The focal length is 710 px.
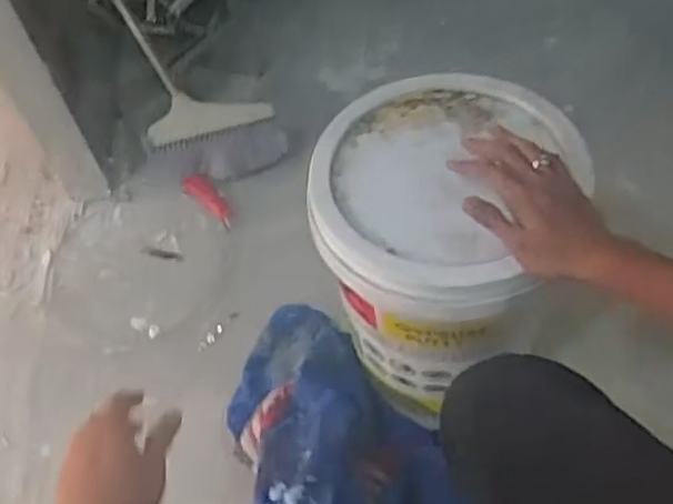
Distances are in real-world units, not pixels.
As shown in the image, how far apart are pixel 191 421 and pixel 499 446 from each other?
51.2 centimetres

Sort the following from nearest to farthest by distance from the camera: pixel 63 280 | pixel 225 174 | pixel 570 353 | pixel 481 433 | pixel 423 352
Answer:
pixel 481 433 < pixel 423 352 < pixel 570 353 < pixel 63 280 < pixel 225 174

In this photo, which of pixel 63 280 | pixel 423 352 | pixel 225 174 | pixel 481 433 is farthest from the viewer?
pixel 225 174

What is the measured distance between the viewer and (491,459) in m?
0.658

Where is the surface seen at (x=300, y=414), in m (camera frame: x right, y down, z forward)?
(-0.046, 0.205, 0.890)

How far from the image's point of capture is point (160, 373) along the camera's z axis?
104.3 centimetres

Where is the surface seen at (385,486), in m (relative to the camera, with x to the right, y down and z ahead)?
(0.059, 0.280, 0.841)

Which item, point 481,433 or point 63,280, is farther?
point 63,280

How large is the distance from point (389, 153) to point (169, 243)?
1.827 feet

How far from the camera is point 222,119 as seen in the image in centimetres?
112.6

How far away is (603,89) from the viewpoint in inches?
47.30

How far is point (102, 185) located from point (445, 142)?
2.507 feet

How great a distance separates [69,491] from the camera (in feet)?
1.565

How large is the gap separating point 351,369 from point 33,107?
25.90 inches

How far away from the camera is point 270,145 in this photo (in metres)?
1.175

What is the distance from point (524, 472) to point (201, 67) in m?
0.860

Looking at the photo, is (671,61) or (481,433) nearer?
(481,433)

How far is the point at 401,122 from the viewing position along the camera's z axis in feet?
2.554

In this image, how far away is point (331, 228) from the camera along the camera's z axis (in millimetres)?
695

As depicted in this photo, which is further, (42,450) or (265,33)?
(265,33)

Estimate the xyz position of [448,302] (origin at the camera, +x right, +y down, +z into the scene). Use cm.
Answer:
(10.8, 4.9, 68.2)

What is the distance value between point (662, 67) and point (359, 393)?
76.3 centimetres

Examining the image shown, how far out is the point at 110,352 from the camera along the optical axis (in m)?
1.035
